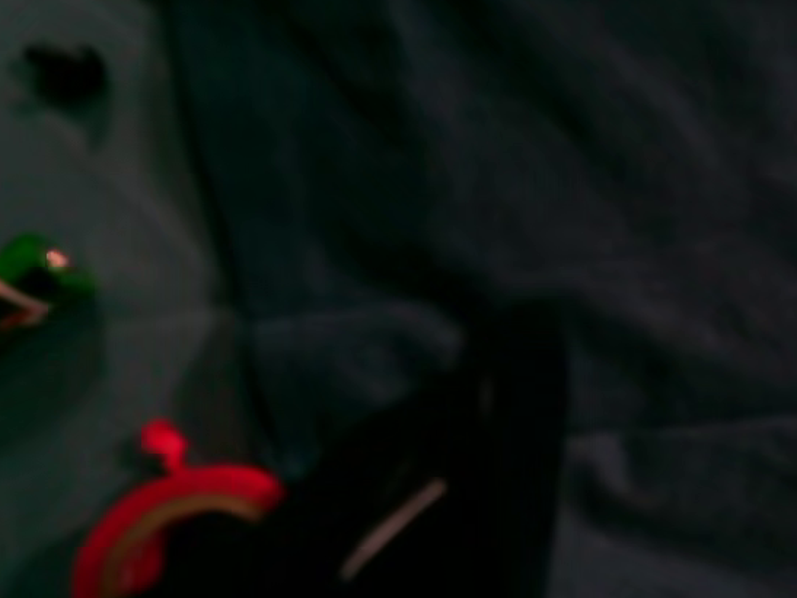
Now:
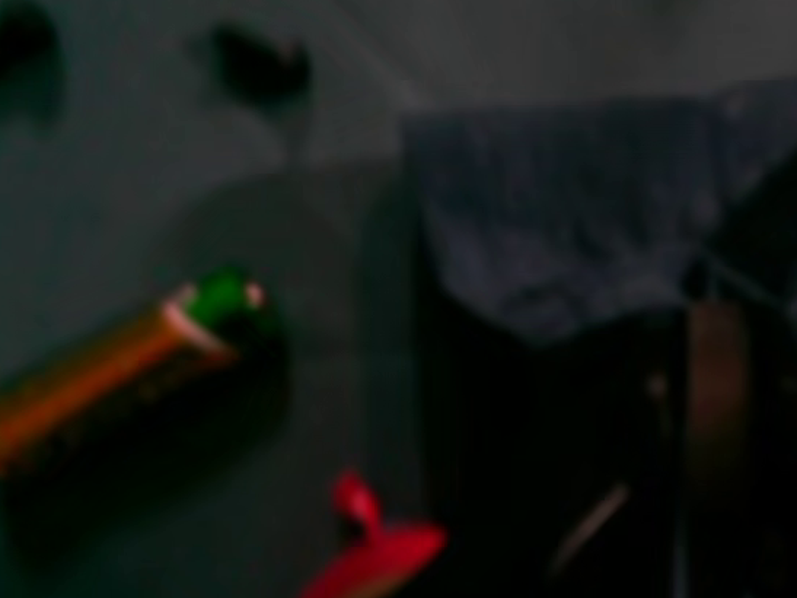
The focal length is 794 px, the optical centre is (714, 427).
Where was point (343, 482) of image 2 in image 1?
[149, 426]
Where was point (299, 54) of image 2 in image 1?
[91, 59]
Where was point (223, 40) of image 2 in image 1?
[34, 57]
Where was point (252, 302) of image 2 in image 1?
[54, 264]
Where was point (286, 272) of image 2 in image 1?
[95, 244]
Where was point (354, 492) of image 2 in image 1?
[159, 434]
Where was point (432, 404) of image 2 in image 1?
[224, 346]
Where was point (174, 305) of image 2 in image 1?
out of view
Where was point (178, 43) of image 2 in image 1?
[6, 71]
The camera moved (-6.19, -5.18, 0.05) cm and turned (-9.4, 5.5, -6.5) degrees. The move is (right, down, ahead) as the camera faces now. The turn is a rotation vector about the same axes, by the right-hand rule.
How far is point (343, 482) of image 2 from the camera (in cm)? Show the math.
Match in image 1: (149, 426)
Lens distortion: small
Corrected for the turn = (149, 426) rotated by (9.4, -5.5, 6.5) degrees = (23, 214)
Disparity in x = 23 - 343 = -320 px
Pixels from centre = 23 - 714 = -691 px
Depth = (focal length × move right - pixels from centre × move ahead) / disparity = (794 × (-6.19) - (-691) × 0.05) / (-320) = (-4914.86 - (-34.55)) / (-320) = -4880.31 / (-320) = 15.3 cm
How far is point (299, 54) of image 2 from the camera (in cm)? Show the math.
Match in image 1: (91, 59)
Lens distortion: too large to triangulate
Depth by eye ≈ 13.8 cm
